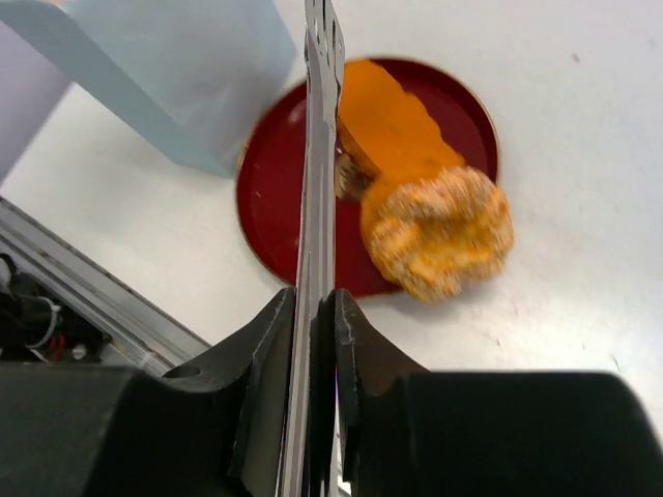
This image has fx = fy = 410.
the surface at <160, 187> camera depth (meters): 0.565
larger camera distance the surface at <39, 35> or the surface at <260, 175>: surface at <260, 175>
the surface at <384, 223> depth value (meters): 0.323
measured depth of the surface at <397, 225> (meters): 0.321
